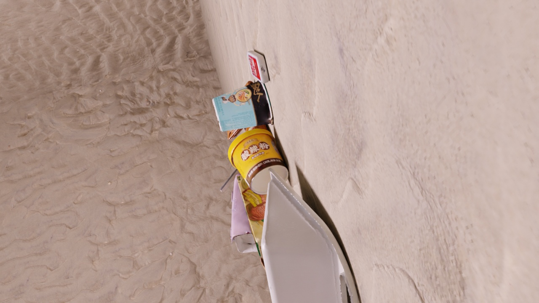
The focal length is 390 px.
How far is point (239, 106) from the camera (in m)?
0.828
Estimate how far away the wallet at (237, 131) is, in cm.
101.5
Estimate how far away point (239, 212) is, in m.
1.071
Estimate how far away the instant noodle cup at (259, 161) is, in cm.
88.4
